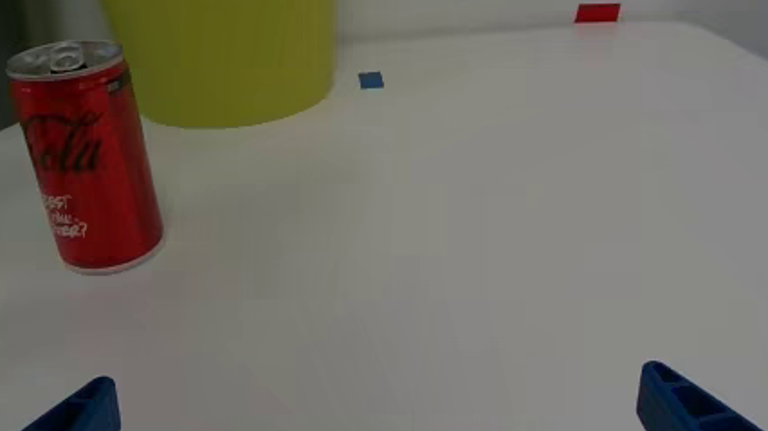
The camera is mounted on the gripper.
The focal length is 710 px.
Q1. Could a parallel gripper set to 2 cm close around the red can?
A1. no

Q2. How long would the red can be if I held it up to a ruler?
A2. 11.2 cm

